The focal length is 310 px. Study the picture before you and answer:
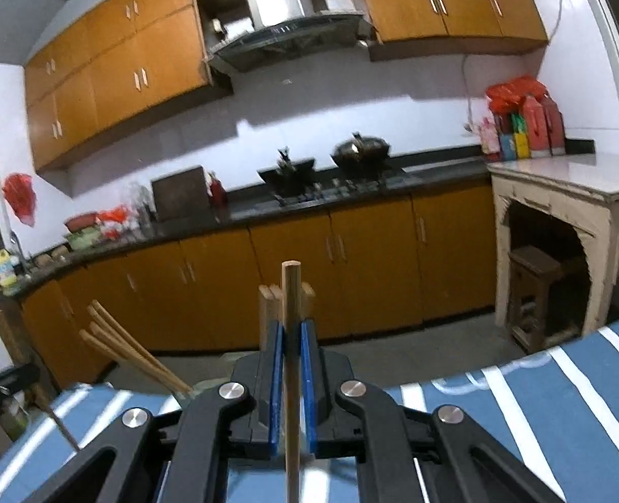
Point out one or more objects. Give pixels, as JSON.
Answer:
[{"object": "pale stone side table", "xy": [597, 194]}]

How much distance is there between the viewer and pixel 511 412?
1.024 ft

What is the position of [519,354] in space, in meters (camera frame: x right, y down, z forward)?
(0.948, 0.458, 1.121)

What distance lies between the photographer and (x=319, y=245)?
1434 millimetres

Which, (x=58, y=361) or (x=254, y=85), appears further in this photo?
(x=254, y=85)

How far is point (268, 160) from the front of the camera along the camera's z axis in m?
1.885

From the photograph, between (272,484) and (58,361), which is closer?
(272,484)

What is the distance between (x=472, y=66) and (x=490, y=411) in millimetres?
2039

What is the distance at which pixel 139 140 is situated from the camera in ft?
6.279

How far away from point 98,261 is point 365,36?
6.770ft

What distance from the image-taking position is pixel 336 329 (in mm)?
1579

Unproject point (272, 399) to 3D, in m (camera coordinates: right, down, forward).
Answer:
(-0.009, 0.037, 0.072)

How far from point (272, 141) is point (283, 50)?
576mm

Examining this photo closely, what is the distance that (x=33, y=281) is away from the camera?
118.0cm

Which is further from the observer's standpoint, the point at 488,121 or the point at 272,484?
the point at 488,121

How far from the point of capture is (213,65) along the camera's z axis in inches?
57.00

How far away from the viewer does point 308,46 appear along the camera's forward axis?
1.512m

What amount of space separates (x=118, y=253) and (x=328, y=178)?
132.1 centimetres
